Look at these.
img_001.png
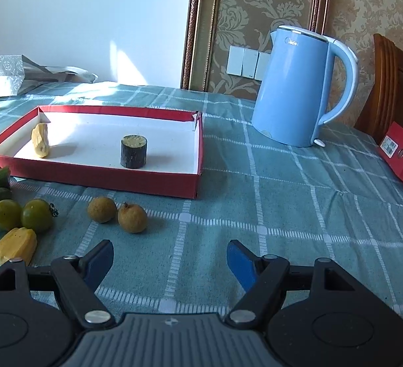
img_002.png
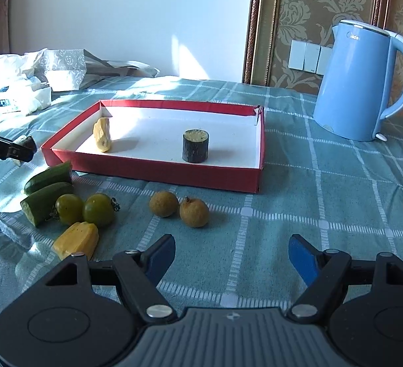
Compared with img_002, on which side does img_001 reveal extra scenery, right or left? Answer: right
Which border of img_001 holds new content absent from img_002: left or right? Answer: right
